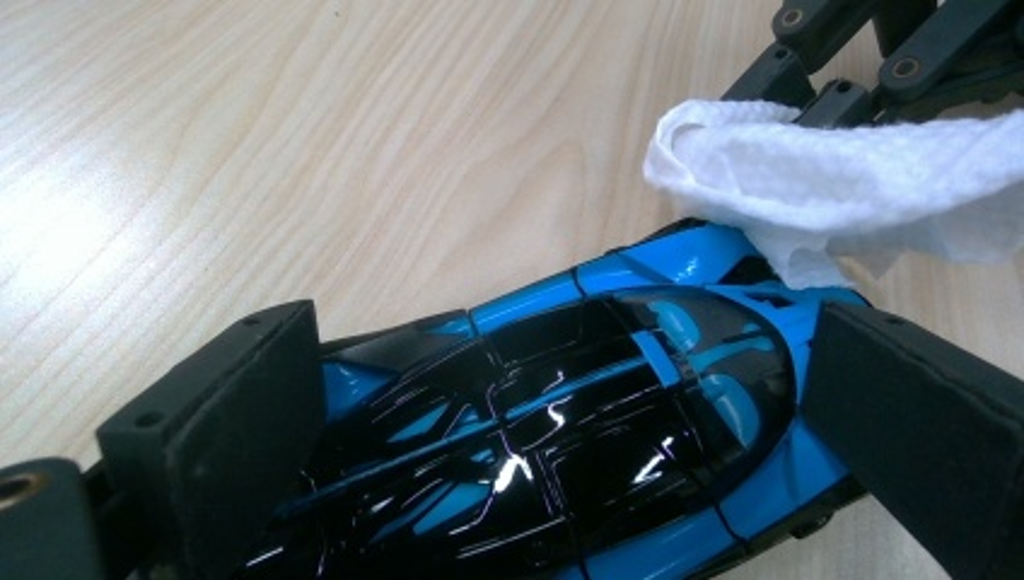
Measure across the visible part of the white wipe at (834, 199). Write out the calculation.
True size: about 3.2 cm
Edge pixels: (834, 131), (834, 283)
Size in the image = 283 - 131 = 152 px
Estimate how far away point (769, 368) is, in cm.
10.2
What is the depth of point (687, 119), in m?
0.121
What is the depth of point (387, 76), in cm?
19.9
